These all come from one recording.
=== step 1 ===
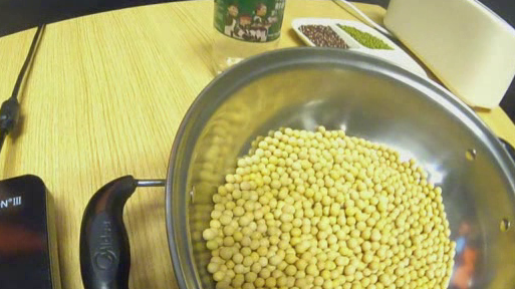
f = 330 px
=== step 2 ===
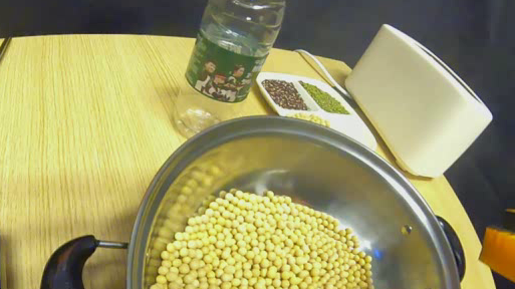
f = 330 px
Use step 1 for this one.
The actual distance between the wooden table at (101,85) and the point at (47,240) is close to 177 mm.
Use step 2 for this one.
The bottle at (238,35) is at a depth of 214 mm.
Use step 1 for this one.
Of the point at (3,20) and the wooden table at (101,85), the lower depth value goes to the wooden table at (101,85).
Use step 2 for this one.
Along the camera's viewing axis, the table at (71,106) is 233 mm out.
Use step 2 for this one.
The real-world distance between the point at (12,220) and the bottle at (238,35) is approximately 202 mm.
